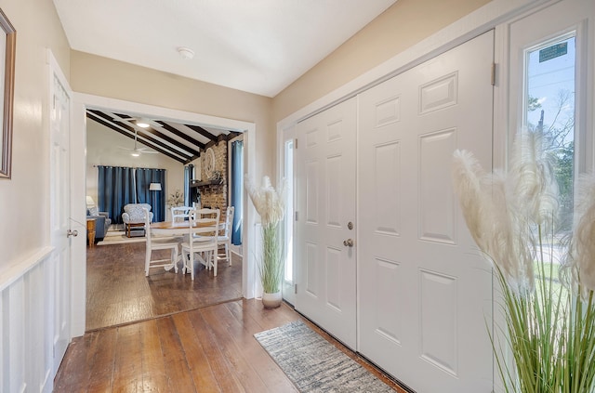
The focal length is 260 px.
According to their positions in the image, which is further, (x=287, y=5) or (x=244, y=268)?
(x=244, y=268)

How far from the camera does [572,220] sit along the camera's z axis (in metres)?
0.80

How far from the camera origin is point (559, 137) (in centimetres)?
106

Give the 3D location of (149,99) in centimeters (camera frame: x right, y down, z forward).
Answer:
(-143, -93, 253)

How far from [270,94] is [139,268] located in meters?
3.62

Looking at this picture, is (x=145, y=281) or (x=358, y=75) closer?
(x=358, y=75)

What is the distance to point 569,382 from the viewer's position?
0.81 meters

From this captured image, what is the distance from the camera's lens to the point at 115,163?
30.0 ft

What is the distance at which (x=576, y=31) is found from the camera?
1009mm

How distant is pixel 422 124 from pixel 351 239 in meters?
0.95

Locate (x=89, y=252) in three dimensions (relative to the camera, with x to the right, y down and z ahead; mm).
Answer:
(-4425, 1188, 5598)

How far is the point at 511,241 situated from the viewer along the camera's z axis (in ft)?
2.80

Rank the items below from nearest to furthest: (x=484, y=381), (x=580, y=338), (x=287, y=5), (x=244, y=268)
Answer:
(x=580, y=338), (x=484, y=381), (x=287, y=5), (x=244, y=268)

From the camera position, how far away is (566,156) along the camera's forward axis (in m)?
1.04

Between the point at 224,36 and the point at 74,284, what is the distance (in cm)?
241

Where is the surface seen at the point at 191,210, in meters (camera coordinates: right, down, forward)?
(-1.64, 0.21, 4.04)

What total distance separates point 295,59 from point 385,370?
8.36 feet

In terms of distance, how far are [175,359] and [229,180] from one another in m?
4.17

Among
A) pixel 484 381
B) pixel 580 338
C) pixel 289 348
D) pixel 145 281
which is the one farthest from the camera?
pixel 145 281

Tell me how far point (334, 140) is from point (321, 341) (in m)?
1.67

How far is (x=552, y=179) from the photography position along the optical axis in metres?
0.83

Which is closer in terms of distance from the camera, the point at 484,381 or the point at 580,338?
the point at 580,338

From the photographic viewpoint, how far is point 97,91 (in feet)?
7.60
